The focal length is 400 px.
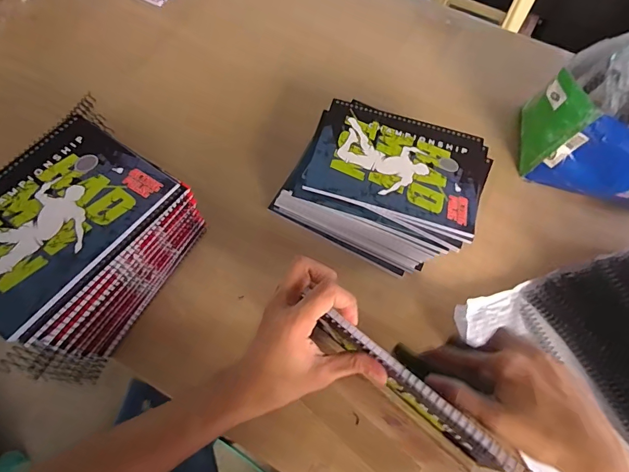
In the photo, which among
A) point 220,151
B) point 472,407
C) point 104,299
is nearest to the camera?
point 472,407

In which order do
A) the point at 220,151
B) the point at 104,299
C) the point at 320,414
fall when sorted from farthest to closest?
the point at 220,151, the point at 320,414, the point at 104,299

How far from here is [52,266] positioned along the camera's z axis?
33.1cm

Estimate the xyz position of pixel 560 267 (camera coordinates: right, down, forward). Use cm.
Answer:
(32.6, 4.2, 56.3)

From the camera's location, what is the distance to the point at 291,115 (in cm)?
69.4

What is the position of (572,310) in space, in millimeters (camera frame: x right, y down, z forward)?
(309, 90, 510)

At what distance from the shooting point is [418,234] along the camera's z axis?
0.47 m

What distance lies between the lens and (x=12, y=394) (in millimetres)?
1256

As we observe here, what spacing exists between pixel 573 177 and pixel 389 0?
483 millimetres

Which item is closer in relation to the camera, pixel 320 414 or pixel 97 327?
pixel 97 327

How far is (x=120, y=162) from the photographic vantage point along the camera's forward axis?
1.285 ft

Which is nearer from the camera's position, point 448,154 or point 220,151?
point 448,154

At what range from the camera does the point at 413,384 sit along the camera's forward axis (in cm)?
30.1

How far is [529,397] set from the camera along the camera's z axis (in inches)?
12.10

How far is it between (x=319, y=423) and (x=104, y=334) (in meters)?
0.24

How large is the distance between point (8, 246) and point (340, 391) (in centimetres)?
35.4

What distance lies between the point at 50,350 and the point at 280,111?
504 millimetres

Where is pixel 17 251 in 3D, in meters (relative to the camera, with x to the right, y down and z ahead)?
(-0.267, 0.014, 0.334)

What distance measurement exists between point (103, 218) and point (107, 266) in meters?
0.05

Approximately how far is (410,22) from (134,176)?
654mm

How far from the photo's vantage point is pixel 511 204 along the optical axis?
62.4 centimetres

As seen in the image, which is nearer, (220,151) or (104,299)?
(104,299)

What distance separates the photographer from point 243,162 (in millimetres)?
678
